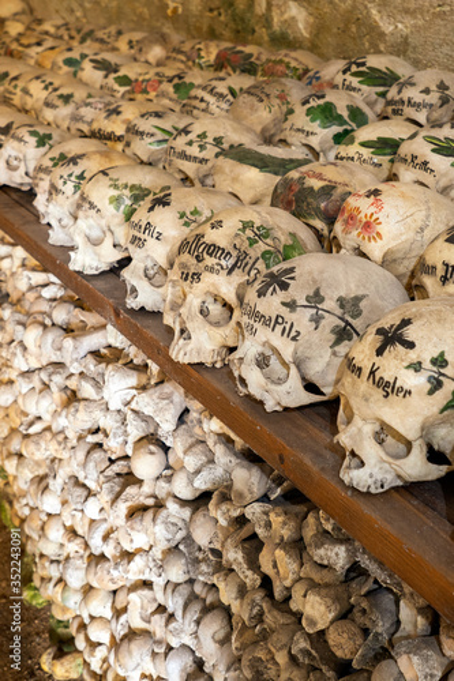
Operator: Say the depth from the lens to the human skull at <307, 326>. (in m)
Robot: 1.047 m
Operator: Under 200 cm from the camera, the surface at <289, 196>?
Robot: yes
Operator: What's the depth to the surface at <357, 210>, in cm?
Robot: 115.8 cm
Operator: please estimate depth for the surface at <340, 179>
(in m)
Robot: 1.244 m
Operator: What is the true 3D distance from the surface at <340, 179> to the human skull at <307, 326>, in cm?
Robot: 26.6 cm
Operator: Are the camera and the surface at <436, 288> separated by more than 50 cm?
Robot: yes
